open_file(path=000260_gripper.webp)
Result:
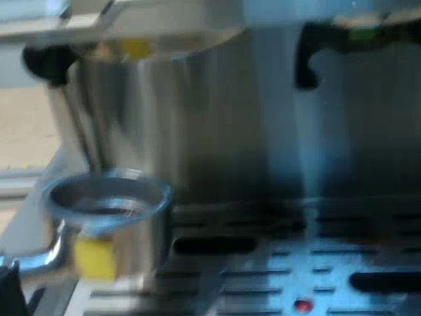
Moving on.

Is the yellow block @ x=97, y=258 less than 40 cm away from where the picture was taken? yes
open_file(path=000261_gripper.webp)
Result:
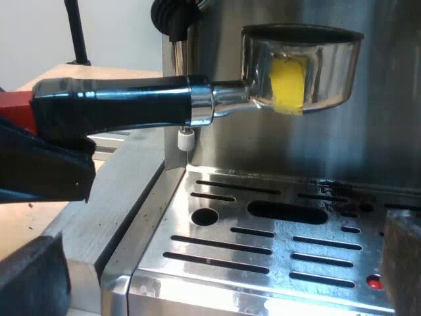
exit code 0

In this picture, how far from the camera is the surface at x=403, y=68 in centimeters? Close to 26.4 cm.
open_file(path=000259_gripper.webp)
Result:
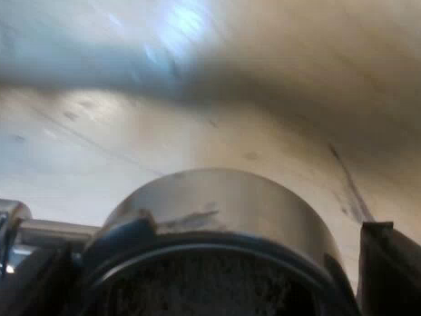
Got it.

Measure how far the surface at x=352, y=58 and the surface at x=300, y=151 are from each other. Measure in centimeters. Roughly 4.3 cm in a straight line.
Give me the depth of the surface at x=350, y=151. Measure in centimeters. 23.4 cm or so.
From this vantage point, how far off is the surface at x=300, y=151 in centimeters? Its depth is about 23.6 cm.
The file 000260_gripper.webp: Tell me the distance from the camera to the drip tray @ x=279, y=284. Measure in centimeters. Close to 32.2 cm.
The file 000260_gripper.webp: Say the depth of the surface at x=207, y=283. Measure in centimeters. Somewhere near 33.0 cm.
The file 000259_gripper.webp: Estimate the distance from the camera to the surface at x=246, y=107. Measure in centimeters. Looks like 23.2 cm.
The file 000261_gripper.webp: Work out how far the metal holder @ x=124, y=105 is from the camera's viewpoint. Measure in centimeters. Close to 19.5 cm.
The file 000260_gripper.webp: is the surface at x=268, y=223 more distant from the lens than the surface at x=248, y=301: yes
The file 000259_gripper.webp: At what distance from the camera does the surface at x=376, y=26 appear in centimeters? Looks like 21.8 cm.
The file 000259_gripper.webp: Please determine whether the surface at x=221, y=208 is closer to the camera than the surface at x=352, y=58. yes
